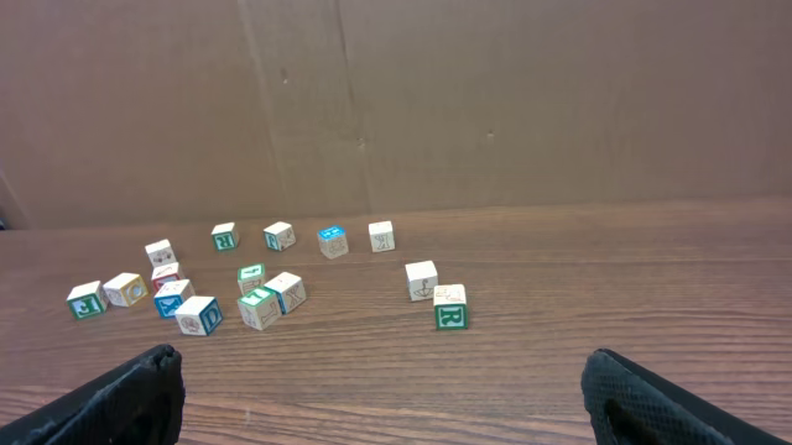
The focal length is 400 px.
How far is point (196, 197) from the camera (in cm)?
72.8
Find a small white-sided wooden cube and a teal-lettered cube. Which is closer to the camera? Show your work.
Small white-sided wooden cube: pixel (422, 272), depth ≈ 41.9 cm
Teal-lettered cube: pixel (449, 294), depth ≈ 37.8 cm
Depths: 37.8 < 41.9
Closer: teal-lettered cube
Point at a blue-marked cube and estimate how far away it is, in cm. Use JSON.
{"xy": [177, 291], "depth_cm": 45.3}
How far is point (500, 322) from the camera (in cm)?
38.0
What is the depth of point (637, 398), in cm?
7.6
